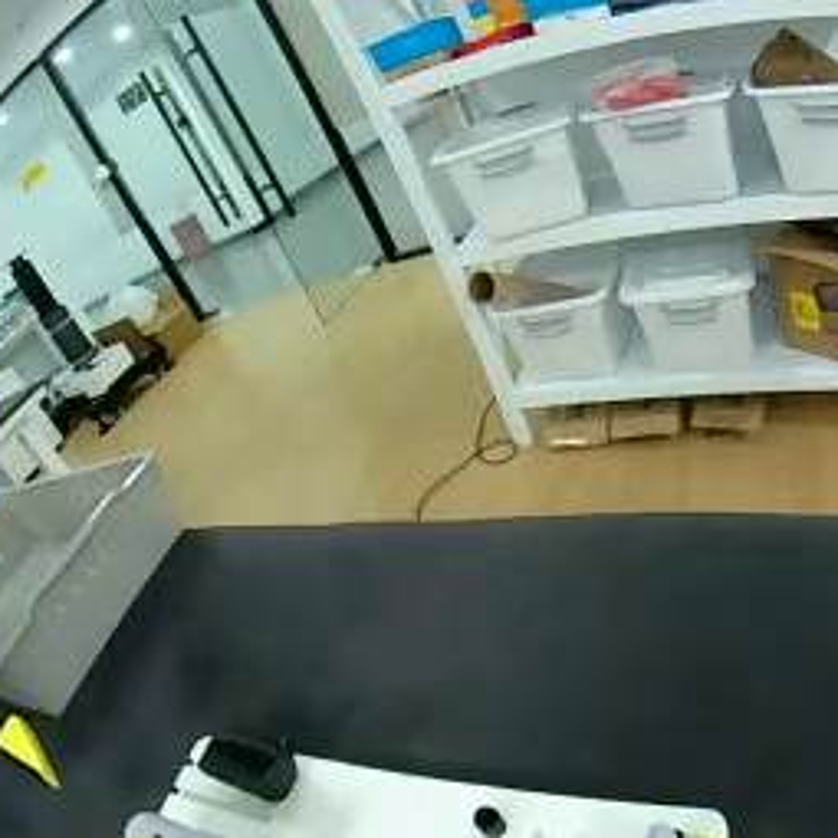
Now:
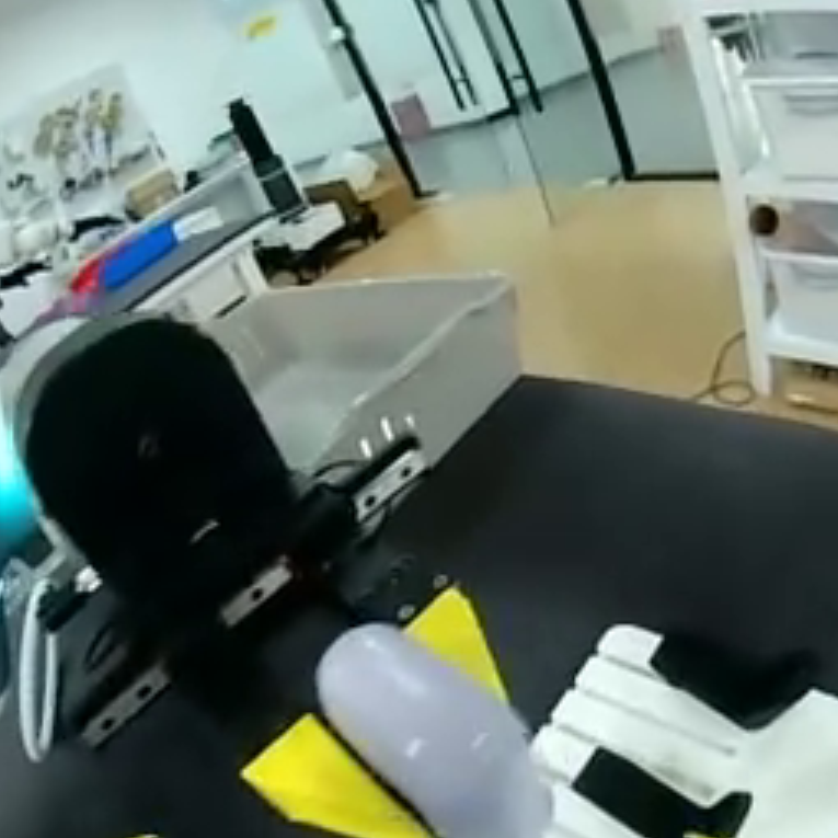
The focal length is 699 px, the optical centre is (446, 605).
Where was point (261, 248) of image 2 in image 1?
[56, 404]
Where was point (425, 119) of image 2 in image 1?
[205, 236]
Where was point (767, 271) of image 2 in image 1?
[499, 332]
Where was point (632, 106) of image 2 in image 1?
[383, 190]
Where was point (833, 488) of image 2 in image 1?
[381, 580]
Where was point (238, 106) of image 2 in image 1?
[18, 263]
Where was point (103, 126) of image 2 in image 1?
out of view
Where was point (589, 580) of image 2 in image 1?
[199, 703]
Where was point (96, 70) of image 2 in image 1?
out of view
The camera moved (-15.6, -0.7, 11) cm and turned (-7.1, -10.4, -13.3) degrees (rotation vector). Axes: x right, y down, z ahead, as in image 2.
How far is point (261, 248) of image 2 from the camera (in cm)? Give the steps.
Same point in image 1: (56, 404)
Lens distortion: too large to triangulate
Depth: about 349.6 cm
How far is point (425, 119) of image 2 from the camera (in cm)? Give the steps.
Same point in image 1: (205, 236)
Lens distortion: too large to triangulate
Depth: about 343.0 cm
